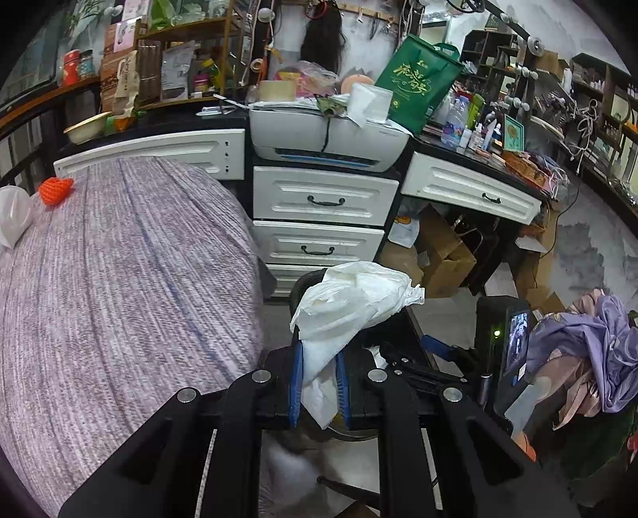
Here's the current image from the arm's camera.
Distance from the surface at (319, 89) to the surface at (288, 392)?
80.2 centimeters
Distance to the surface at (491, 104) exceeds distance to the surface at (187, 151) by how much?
19.5 centimeters
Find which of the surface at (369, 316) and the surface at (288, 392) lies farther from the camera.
The surface at (369, 316)
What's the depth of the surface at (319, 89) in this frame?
61.2 centimeters
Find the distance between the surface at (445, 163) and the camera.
64.4 centimeters
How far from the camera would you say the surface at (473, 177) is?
67.9 centimeters
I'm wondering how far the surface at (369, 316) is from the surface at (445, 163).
74.4 centimeters
